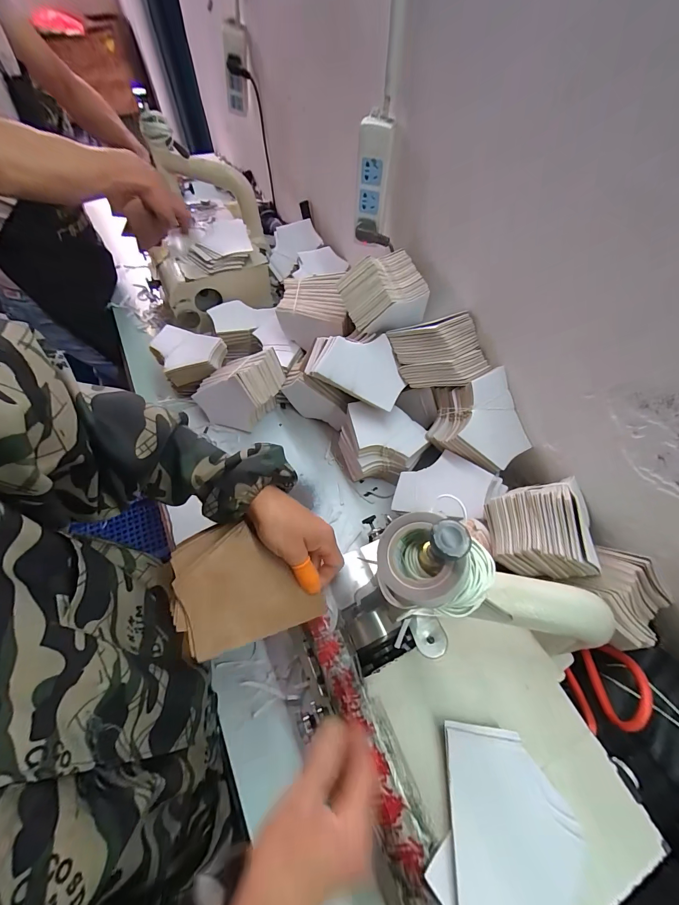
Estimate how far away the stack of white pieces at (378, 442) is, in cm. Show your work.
Endpoints: (338, 442), (428, 443)
Real span ≈ 15.6 cm
Apparent span = sqrt((428 - 338)^2 + (443 - 442)^2) = 90 px
Focal length ≈ 350 px
Distance = focal length * real span / apparent span = 350 * 15.6 / 90 = 60.7 cm
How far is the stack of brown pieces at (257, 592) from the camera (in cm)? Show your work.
Endpoints: (187, 648), (324, 595)
Real span ≈ 14.7 cm
Apparent span = sqrt((324 - 187)^2 + (648 - 595)^2) = 147 px
Distance = focal length * real span / apparent span = 350 * 14.7 / 147 = 35.0 cm
